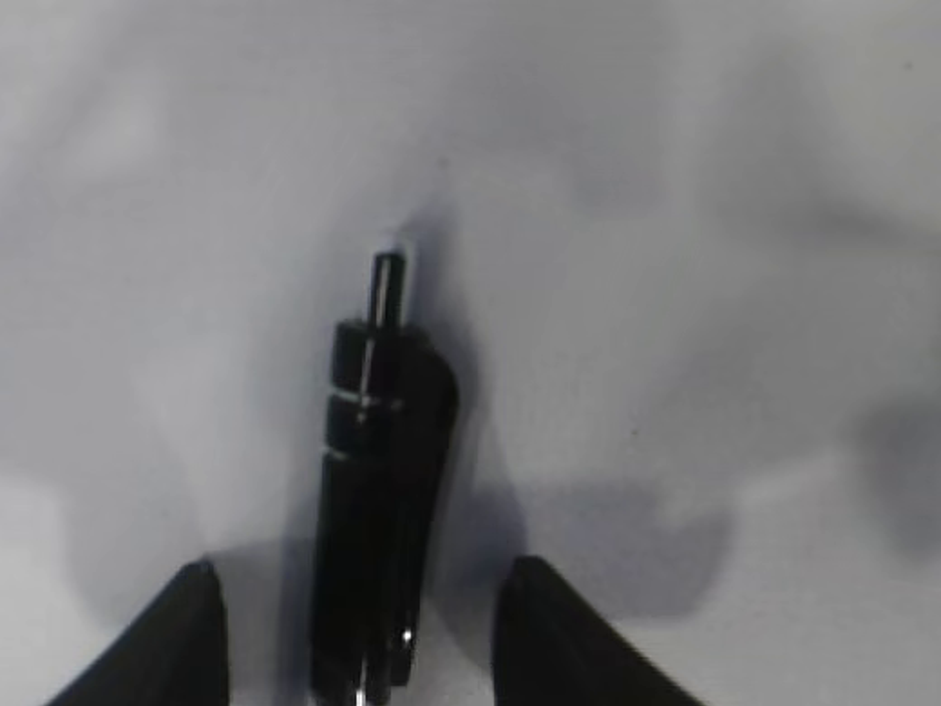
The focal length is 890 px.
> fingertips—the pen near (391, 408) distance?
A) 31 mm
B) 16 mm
A
